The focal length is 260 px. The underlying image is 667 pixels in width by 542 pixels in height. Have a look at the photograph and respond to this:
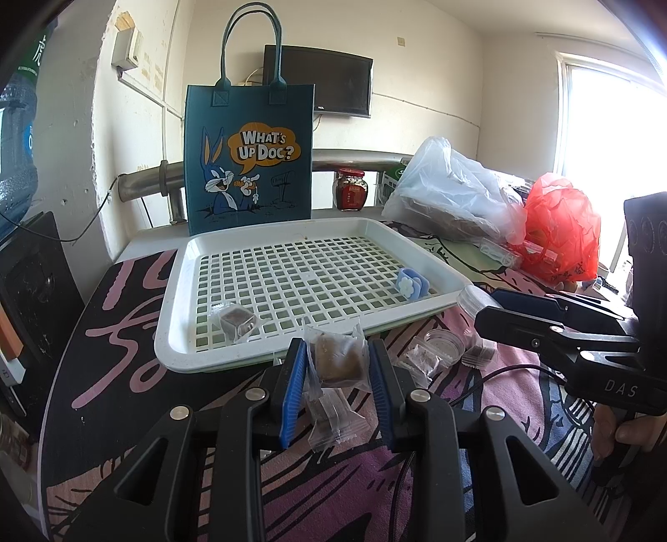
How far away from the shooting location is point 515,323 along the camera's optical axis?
11.1 centimetres

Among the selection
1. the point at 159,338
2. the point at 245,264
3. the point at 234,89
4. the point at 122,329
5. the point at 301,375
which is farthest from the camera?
the point at 234,89

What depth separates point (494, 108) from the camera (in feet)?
5.72

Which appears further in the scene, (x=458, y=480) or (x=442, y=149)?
(x=442, y=149)

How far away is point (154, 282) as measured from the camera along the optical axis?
0.28 meters

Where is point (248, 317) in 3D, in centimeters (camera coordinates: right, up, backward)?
(-7.3, -3.2, -20.7)

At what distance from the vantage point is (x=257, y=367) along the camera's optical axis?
0.640 ft

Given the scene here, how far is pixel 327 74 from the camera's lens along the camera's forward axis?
4.094 ft

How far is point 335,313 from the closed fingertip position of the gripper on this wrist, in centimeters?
11.5

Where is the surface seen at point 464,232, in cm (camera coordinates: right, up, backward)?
(25.3, 9.2, -45.0)

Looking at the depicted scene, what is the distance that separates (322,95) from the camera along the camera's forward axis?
1.32m

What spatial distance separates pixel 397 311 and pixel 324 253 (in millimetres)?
178

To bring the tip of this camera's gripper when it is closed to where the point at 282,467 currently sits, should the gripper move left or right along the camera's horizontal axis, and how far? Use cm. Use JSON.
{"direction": "left", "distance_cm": 3.2}

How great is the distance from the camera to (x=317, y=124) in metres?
1.48

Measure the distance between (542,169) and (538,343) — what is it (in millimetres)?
2394

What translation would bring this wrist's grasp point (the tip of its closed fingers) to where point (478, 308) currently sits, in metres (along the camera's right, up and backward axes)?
(0.088, 0.017, -0.008)

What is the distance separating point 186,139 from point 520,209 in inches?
24.32

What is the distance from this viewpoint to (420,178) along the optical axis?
1.668 ft

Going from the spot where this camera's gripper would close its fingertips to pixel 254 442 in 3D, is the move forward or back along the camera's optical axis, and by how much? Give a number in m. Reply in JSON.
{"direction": "back", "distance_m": 0.067}

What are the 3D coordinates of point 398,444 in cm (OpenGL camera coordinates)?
(1.9, -4.9, -6.3)

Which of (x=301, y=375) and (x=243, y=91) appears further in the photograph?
(x=243, y=91)

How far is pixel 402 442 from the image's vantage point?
0.06m

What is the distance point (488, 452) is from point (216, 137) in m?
0.53

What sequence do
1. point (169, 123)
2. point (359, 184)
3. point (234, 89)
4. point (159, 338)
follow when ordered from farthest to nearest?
point (169, 123)
point (359, 184)
point (234, 89)
point (159, 338)

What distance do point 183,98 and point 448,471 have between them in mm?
1764

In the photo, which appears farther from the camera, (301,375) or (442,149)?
(442,149)

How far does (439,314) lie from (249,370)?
0.676ft
